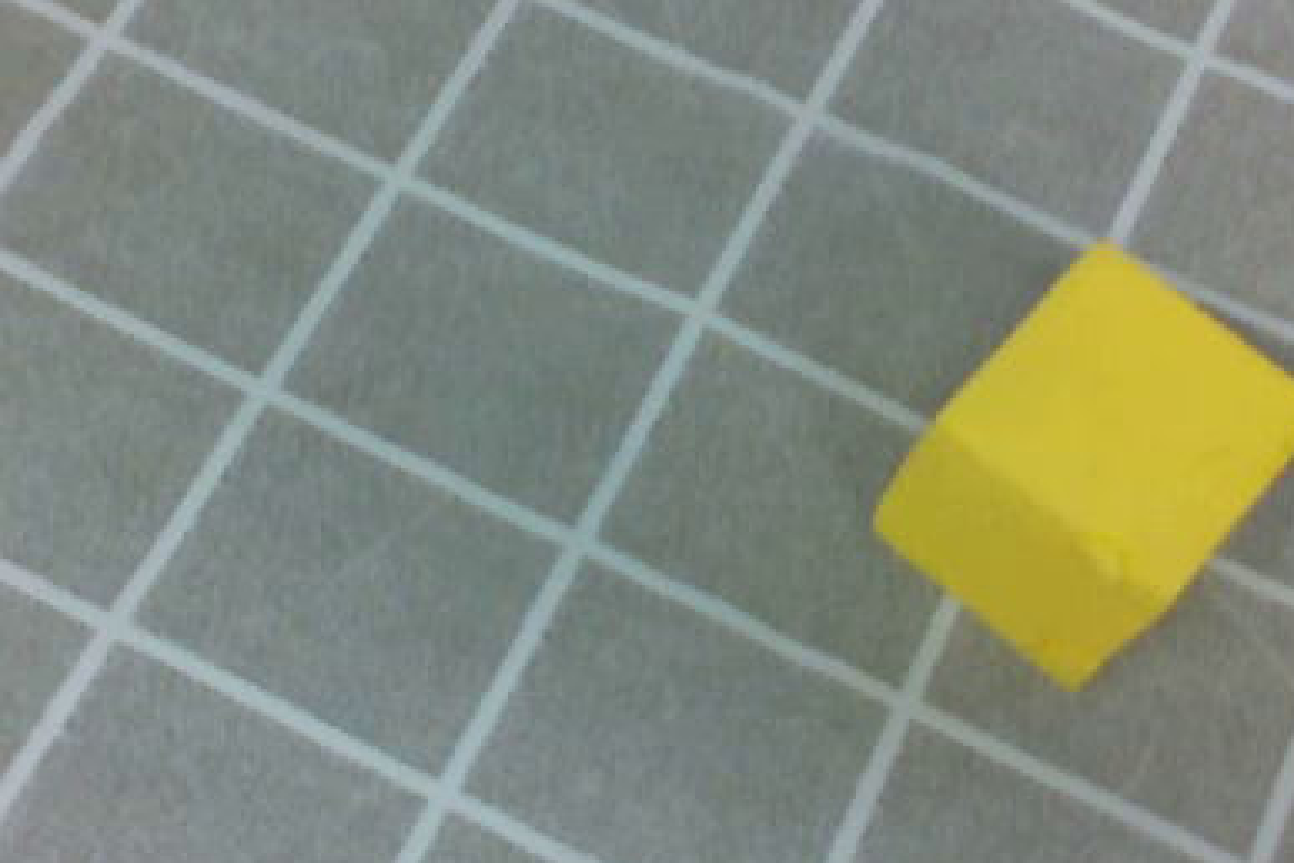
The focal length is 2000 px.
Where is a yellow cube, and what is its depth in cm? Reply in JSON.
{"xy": [1095, 463], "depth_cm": 24.2}
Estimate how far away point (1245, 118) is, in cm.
30.9
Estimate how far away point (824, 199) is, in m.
0.296
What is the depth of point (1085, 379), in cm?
24.6
